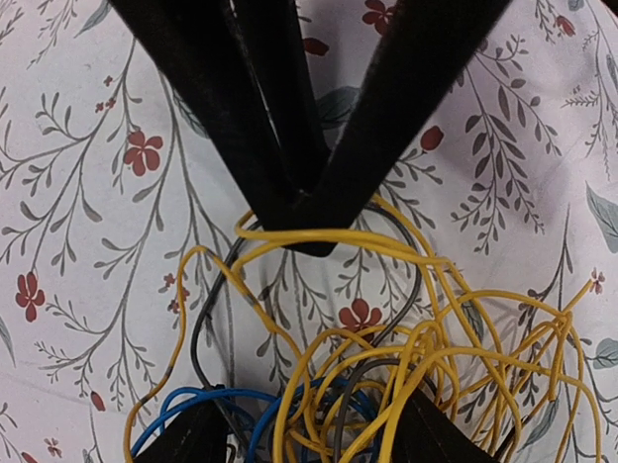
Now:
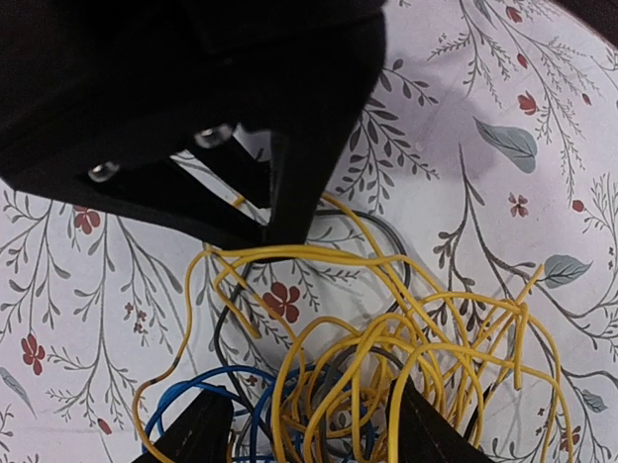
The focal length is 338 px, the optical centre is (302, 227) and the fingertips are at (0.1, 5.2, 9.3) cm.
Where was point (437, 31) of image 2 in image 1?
[573, 80]
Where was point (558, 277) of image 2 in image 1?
[604, 360]
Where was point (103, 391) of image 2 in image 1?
[108, 364]
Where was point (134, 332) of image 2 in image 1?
[167, 310]
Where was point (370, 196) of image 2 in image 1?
[481, 232]
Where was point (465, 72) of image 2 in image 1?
[589, 133]
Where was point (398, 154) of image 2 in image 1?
[517, 197]
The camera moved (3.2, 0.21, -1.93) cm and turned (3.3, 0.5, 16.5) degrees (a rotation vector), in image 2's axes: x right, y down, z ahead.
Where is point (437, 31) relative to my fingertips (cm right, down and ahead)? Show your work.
Match in image 1: (573, 80)
Lens distortion: too large to triangulate
Depth by eye ≈ 12.7 cm
Right of the camera ≈ 6.1 cm
Down from the camera ≈ -8.9 cm
From the fingertips = (right, down, depth) - fingertips = (6.1, -8.9, 12.7) - (0.1, 5.2, 9.3) = (6.0, -14.1, 3.4) cm
Between the fingers? no
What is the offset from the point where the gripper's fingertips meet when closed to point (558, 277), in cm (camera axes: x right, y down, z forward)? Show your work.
Match in image 1: (604, 360)
Lens distortion: too large to triangulate
Depth by eye ≈ 11.7 cm
Right of the camera ≈ 11.2 cm
Down from the camera ≈ 2.2 cm
From the fingertips = (right, down, depth) - fingertips = (11.2, 2.2, 11.7) - (0.1, 5.2, 9.3) = (11.1, -3.0, 2.4) cm
Between the fingers? no
